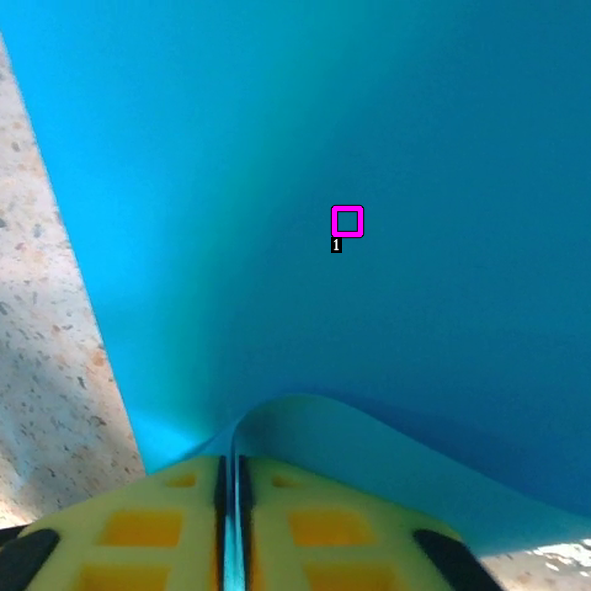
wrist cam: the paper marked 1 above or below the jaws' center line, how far Estimate: 53 millimetres up.
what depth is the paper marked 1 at It's about 65 millimetres away.
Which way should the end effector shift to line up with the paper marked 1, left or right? right
